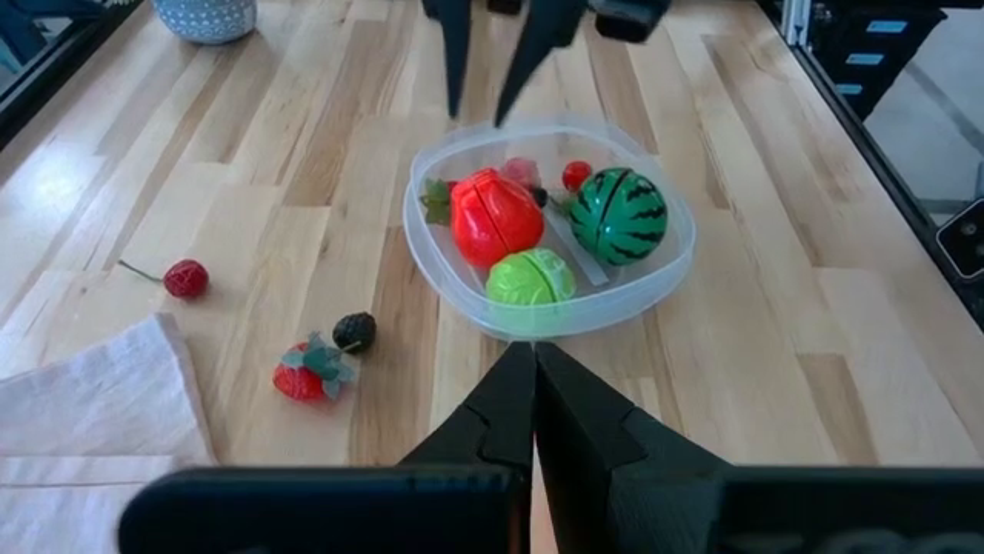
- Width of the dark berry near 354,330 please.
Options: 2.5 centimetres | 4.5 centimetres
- 2.5 centimetres
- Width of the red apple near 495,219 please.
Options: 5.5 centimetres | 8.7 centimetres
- 5.5 centimetres
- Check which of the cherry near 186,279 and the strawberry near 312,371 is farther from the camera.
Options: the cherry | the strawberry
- the cherry
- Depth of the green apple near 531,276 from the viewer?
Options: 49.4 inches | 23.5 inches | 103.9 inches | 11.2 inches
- 11.2 inches
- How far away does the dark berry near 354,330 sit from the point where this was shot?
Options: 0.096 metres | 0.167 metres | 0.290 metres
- 0.290 metres
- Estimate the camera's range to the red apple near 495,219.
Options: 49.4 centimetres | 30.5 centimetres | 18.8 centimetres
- 30.5 centimetres
